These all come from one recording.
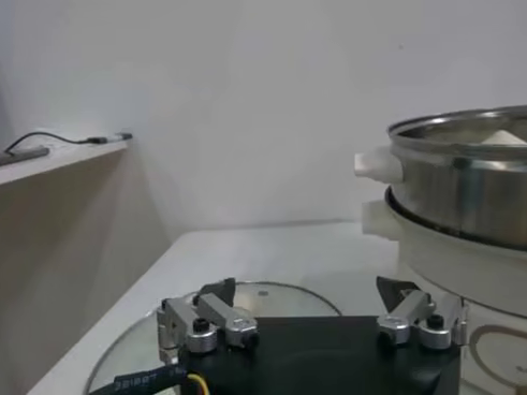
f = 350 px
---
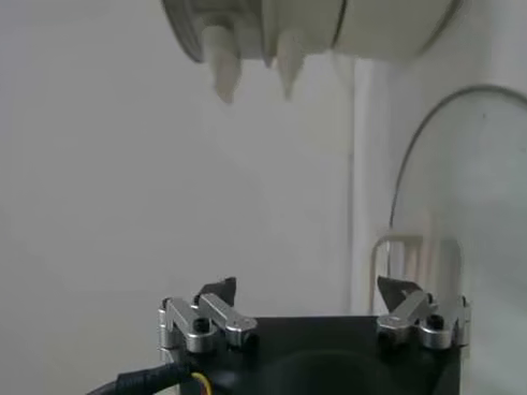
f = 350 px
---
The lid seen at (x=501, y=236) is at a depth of twenty centimetres.
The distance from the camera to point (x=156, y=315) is sixty-five centimetres.
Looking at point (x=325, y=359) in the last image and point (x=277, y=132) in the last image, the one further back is point (x=277, y=132) in the last image.
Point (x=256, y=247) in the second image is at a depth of sixty-four centimetres.
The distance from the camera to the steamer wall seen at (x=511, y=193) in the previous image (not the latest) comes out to twenty-two centimetres.
